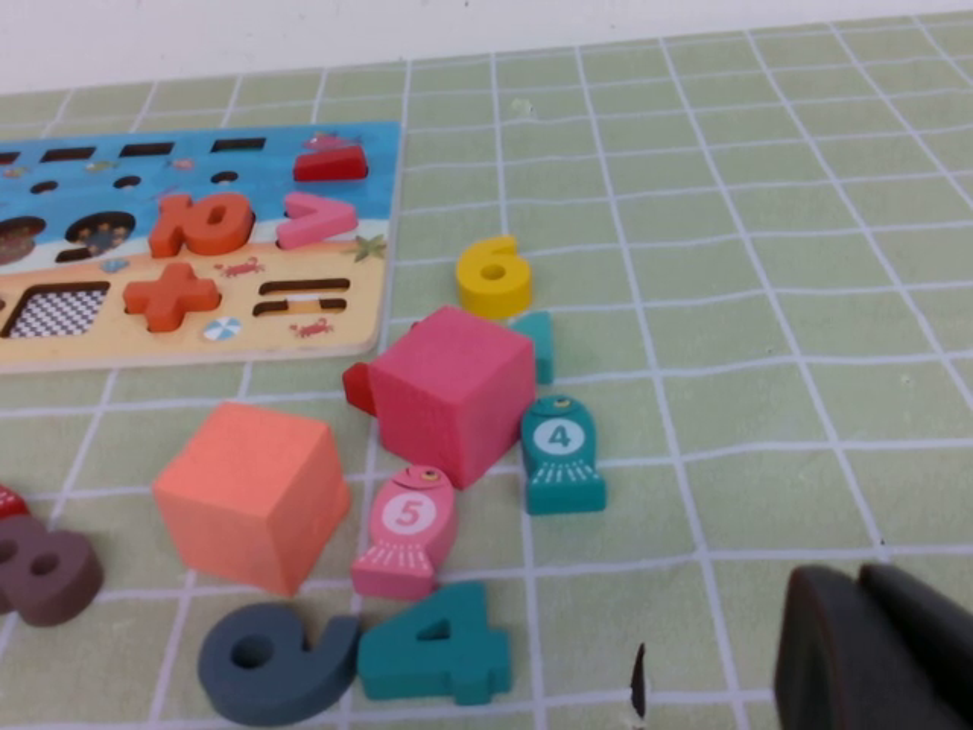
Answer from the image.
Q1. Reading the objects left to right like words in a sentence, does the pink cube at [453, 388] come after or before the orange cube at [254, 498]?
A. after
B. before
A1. A

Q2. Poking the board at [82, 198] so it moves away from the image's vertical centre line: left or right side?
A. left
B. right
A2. B

